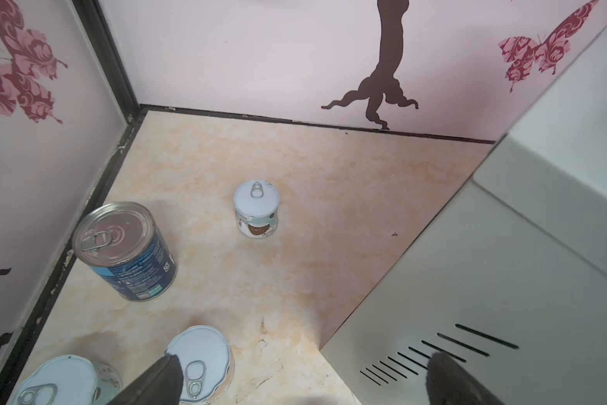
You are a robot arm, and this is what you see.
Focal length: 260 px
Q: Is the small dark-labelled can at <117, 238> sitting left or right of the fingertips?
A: Left
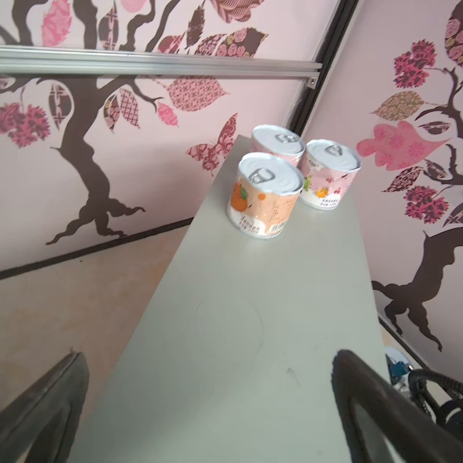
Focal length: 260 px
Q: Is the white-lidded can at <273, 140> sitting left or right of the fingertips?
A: Right
